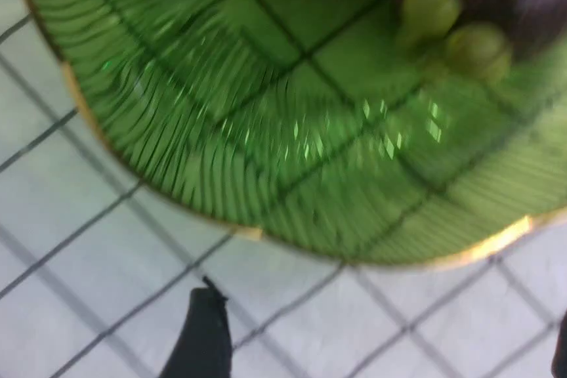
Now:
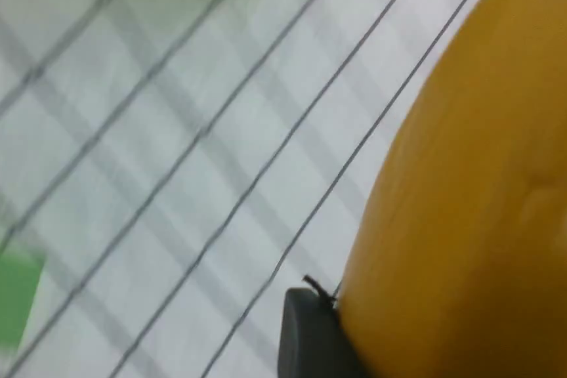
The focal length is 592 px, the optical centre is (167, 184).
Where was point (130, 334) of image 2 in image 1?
out of view
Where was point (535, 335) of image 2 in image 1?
on the gripper
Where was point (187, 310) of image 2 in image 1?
out of view
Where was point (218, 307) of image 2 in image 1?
out of view
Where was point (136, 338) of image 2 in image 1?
out of view
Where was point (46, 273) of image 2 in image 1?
out of view
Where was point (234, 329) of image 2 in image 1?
out of view
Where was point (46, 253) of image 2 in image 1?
out of view
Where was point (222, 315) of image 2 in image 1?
out of view
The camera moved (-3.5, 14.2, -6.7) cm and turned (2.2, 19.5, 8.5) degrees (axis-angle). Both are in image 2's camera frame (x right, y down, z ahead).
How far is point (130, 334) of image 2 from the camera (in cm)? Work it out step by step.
Same point in image 1: out of view, so can't triangulate
Depth by eye ≈ 29.0 cm
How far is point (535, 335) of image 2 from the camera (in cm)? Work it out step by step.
Same point in image 1: it moves with the camera, so can't triangulate
Depth by eye ≈ 7.8 cm
